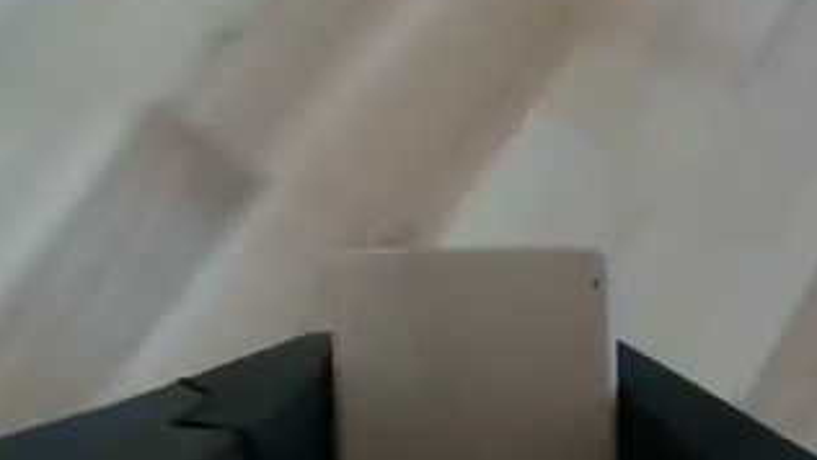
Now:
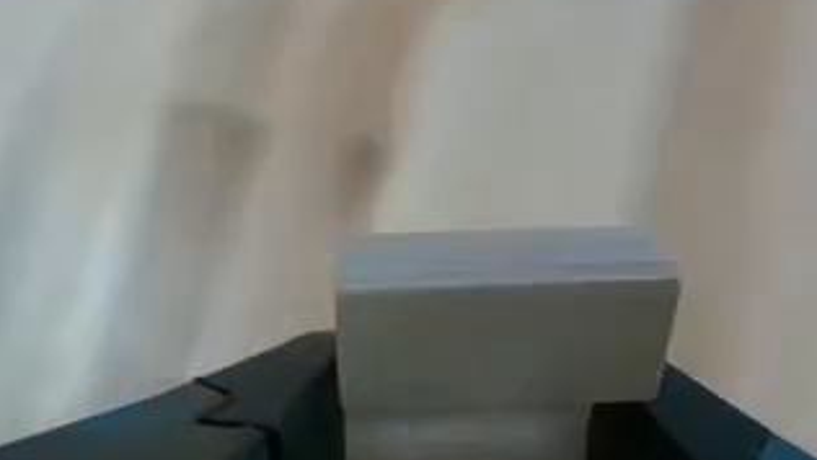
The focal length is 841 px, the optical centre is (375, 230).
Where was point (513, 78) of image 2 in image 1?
[607, 225]
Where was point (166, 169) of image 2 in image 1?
[117, 189]
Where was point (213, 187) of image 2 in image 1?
[167, 233]
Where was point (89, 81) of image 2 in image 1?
[64, 44]
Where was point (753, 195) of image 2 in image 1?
out of view
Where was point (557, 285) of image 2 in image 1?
moved
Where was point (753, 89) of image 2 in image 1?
out of view
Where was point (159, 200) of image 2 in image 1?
[91, 226]
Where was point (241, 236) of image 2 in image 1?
[179, 311]
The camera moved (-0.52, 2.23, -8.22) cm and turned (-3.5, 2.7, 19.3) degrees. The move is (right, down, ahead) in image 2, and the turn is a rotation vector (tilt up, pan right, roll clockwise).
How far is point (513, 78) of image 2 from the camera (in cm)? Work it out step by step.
In image 1: (607, 225)
Lens distortion: small
With the camera's turn undone = (607, 225) rotated by (3.5, -2.7, -19.3) degrees = (544, 105)
Shift in x = 544 - 513 = 31 px
Pixels from centre = 544 - 375 = 169 px
Depth = (focal length × move right - pixels from centre × move ahead) / shift = (841 × (-0.52) - 169 × (-8.22)) / 31 = (-437.32 - (-1389.18)) / 31 = 951.86 / 31 = 30.7 cm
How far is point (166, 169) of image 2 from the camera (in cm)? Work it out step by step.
In image 1: (117, 189)
Lens distortion: small
With the camera's turn undone = (117, 189) rotated by (3.5, -2.7, -19.3) degrees = (66, 233)
Shift in x = 66 - 166 = -100 px
Pixels from centre = 66 - 375 = -309 px
Depth = (focal length × move right - pixels from centre × move ahead) / shift = (841 × (-0.52) - (-309) × (-8.22)) / (-100) = (-437.32 - 2539.98) / (-100) = -2977.3 / (-100) = 29.8 cm
